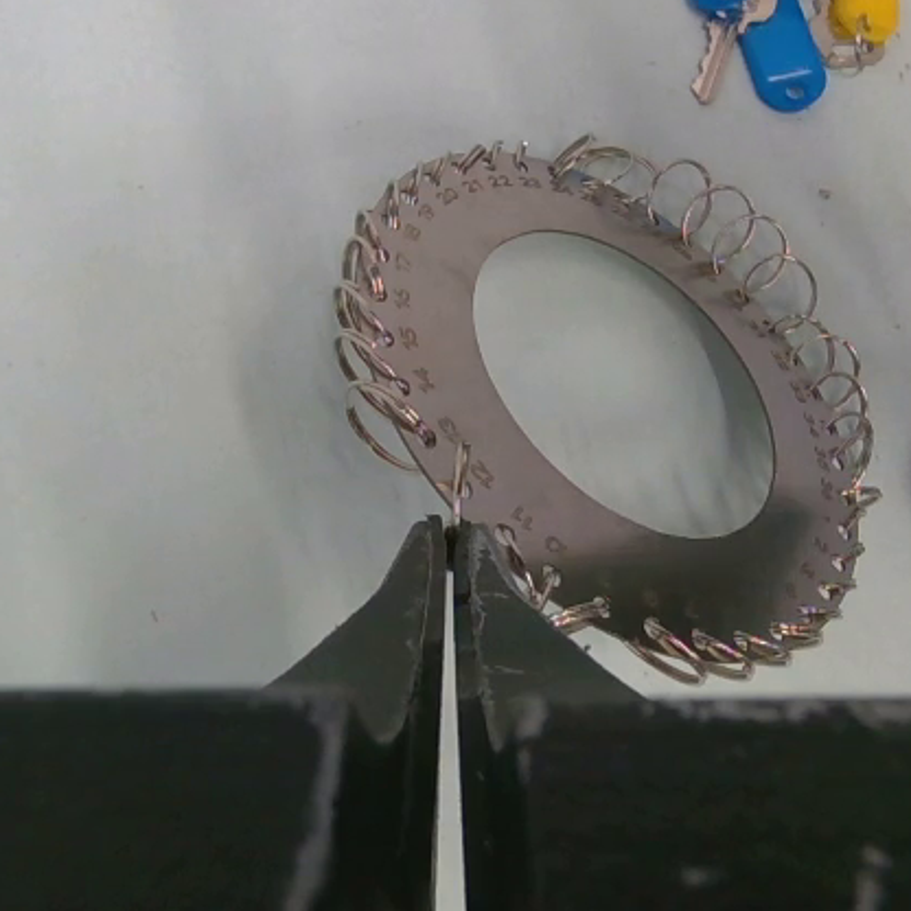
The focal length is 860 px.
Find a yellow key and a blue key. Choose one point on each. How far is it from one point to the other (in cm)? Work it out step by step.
Yellow key: pixel (863, 9), depth ≈ 27.5 cm
Blue key: pixel (782, 53), depth ≈ 26.6 cm
Gap in the image plane ≈ 3.5 cm
Depth gap = 27.5 - 26.6 = 0.9 cm
Distance = √(gap in the image plane² + depth gap²) = √(3.5² + 0.9²) = 3.6 cm
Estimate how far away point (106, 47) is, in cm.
23.7
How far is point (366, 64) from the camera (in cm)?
24.8
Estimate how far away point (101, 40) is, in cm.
23.7
